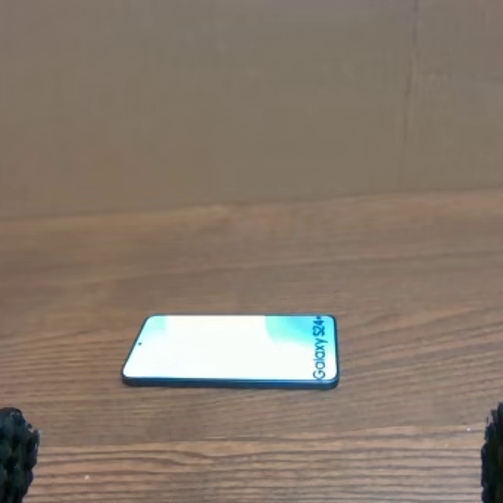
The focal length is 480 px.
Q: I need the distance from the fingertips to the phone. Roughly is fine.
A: Estimated at 0.28 m.
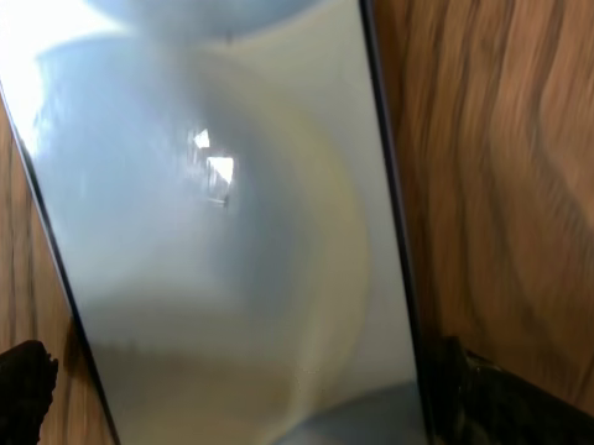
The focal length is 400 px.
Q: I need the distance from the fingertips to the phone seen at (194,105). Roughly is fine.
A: Estimated at 0.06 m.
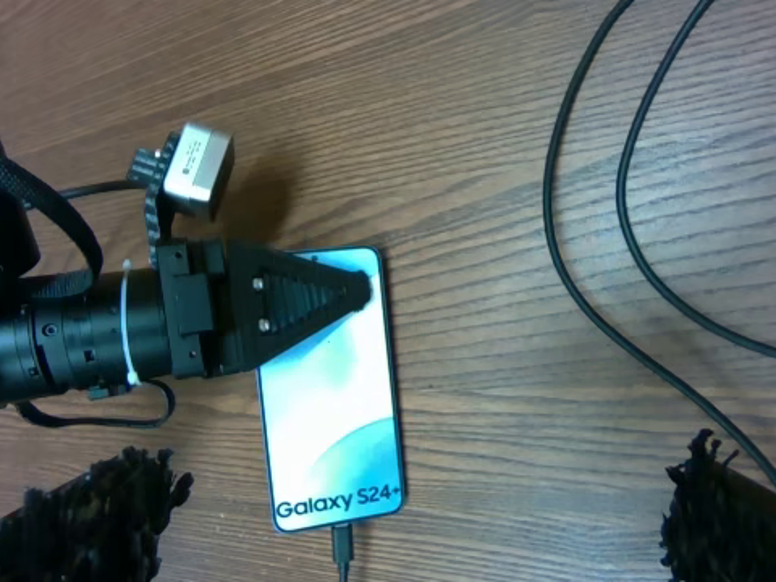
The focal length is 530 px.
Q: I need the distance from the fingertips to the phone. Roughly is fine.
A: Estimated at 0.23 m.
